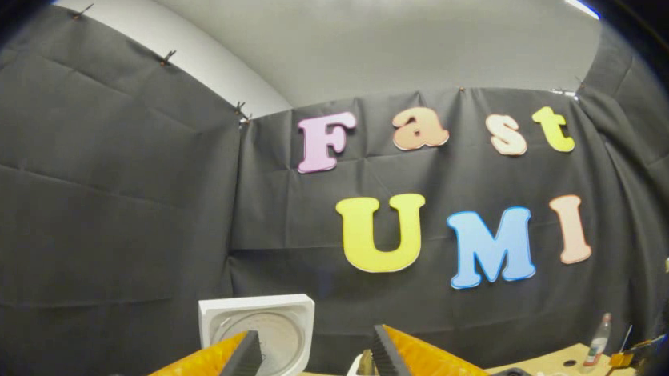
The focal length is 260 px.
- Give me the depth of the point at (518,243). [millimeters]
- The point at (518,243) lies at roughly 765 millimeters from the camera.
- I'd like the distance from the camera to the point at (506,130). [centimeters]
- The camera sees the point at (506,130) at a depth of 94.2 centimeters.
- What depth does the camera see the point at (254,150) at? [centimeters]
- From the lens, the point at (254,150) is about 140.2 centimeters away.
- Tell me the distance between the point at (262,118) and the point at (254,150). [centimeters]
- distance from the point at (262,118) to the point at (254,150) is roughly 27.0 centimeters
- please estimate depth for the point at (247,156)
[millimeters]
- The estimated depth of the point at (247,156) from the camera is 1405 millimeters.
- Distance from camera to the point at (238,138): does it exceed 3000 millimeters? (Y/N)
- N
